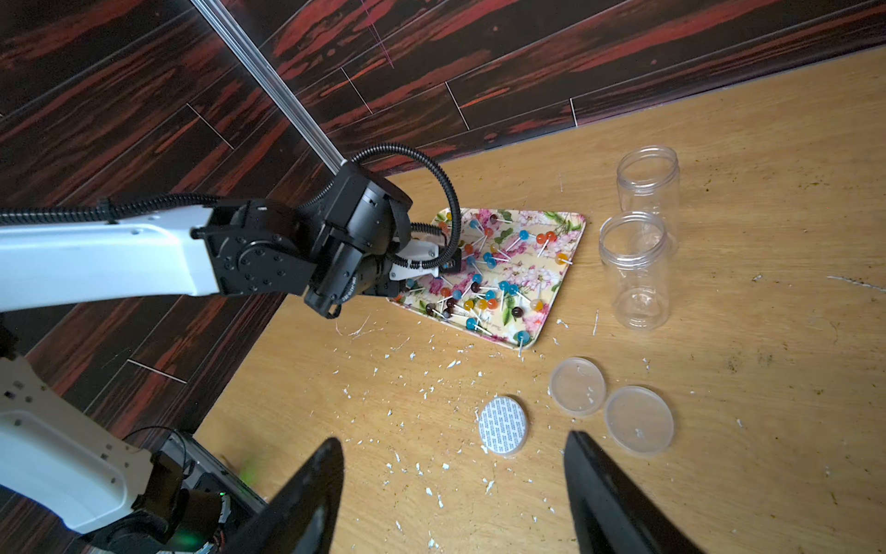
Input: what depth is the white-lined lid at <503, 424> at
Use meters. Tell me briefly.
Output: The estimated depth of the white-lined lid at <503, 424> from the camera is 0.333m.
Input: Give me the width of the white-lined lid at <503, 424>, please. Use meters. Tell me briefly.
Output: The white-lined lid at <503, 424> is roughly 0.053m across.
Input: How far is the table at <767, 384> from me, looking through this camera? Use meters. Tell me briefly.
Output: The estimated depth of the table at <767, 384> from the camera is 0.259m.
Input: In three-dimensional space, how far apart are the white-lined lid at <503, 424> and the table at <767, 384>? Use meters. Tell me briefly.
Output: As the crow flies, the white-lined lid at <503, 424> to the table at <767, 384> is 0.230m.
